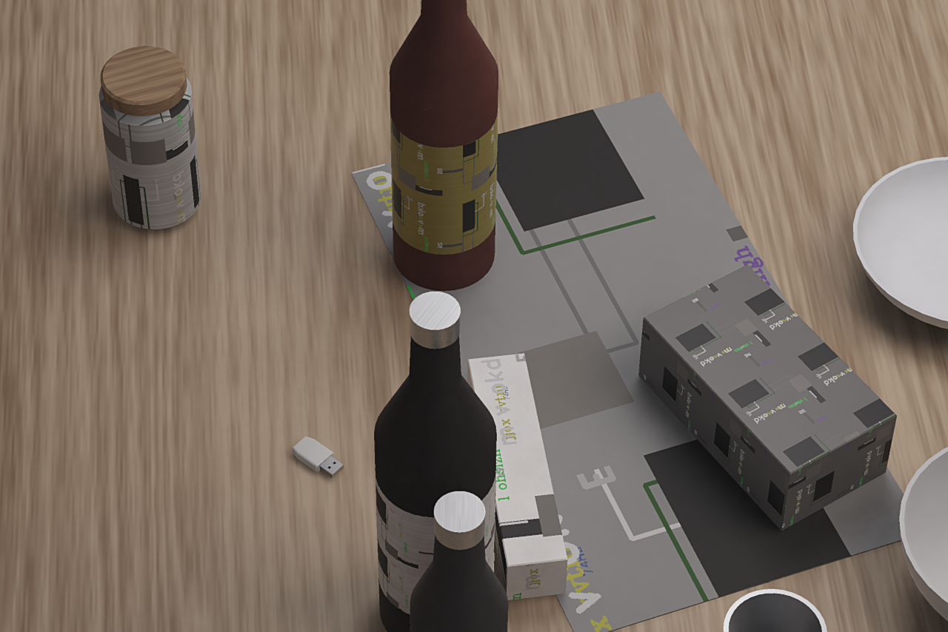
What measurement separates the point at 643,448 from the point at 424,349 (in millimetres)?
350

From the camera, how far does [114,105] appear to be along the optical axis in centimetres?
195.0

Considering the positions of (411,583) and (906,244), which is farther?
(906,244)

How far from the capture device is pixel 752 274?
1.93 m

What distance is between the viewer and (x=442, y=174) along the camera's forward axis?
1910mm

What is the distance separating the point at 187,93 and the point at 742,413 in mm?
470

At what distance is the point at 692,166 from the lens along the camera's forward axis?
2.09m

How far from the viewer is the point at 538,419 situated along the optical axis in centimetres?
192.3

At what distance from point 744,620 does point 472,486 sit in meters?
0.21

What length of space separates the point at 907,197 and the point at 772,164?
113mm

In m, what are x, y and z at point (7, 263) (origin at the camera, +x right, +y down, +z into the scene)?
(-0.347, -0.039, 2.019)

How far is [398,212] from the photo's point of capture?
6.455 feet

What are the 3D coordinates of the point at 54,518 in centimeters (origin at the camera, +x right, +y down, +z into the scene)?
(-28.8, 13.9, 186.3)

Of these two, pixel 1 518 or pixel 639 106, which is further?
pixel 639 106

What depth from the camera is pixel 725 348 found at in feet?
6.18

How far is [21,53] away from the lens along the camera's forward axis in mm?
2168

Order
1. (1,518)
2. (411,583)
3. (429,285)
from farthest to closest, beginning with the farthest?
(429,285), (1,518), (411,583)

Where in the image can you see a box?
[766,396]
